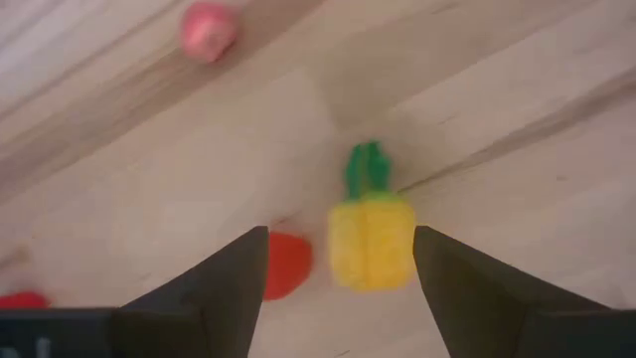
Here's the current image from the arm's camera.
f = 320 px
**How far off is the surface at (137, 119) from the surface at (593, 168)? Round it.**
About 0.28 metres

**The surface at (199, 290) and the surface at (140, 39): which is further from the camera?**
The surface at (140, 39)

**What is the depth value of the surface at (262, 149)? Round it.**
About 0.21 metres

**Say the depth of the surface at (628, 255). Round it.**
About 0.19 metres

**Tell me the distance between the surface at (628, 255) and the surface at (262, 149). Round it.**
About 0.23 metres

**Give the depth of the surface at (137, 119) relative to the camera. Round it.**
About 0.21 metres

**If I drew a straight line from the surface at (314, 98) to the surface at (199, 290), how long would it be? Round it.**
About 0.15 metres

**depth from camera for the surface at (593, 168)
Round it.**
About 0.18 metres

